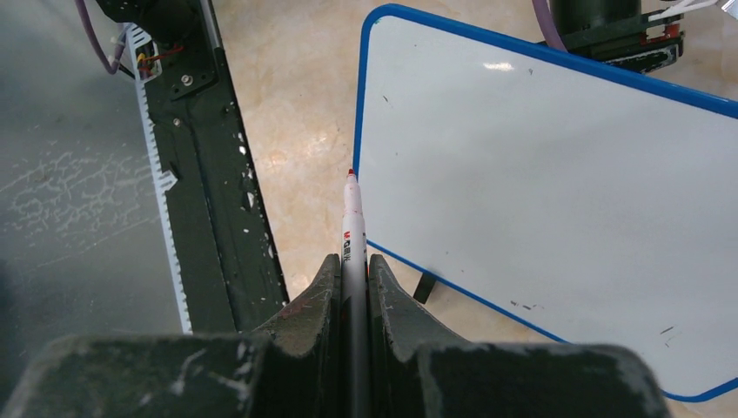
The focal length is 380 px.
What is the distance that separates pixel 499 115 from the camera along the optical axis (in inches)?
9.00

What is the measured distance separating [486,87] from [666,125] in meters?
0.092

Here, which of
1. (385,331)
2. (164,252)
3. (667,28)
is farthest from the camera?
(164,252)

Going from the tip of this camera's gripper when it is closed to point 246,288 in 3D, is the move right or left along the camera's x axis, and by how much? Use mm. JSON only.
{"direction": "left", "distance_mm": 130}

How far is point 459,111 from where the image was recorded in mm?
242

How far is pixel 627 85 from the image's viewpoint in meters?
0.181

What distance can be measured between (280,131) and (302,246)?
0.136 meters

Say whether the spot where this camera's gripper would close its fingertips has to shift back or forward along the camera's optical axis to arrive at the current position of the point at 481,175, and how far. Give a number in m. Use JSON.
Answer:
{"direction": "forward", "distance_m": 0.111}

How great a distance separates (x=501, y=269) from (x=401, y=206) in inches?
3.74

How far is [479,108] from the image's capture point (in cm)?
23.3

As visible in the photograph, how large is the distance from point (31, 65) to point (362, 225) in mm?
673

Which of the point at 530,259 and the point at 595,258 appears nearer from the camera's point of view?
the point at 595,258

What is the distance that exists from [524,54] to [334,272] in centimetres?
16.2

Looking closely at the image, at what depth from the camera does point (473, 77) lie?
224 millimetres

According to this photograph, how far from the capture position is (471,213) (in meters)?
0.284

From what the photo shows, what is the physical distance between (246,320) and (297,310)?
349 millimetres

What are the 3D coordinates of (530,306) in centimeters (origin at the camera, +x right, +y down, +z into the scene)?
(12.9, 7.6, 30.0)

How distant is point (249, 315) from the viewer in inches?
15.93

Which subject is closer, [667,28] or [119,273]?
[667,28]

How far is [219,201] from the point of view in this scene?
0.436m

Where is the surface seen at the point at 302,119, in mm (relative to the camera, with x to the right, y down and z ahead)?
(-76, -105, 428)

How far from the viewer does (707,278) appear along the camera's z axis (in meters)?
0.213

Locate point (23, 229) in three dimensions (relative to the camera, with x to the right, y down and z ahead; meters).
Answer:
(-0.466, 0.024, 0.501)

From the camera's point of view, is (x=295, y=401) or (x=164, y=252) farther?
(x=164, y=252)

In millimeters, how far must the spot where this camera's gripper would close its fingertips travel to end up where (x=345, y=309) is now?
59

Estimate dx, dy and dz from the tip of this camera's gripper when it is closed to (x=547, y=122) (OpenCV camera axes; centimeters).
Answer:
(10.6, -7.2, 6.5)

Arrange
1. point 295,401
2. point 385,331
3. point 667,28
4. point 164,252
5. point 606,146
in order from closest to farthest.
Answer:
point 295,401, point 385,331, point 606,146, point 667,28, point 164,252
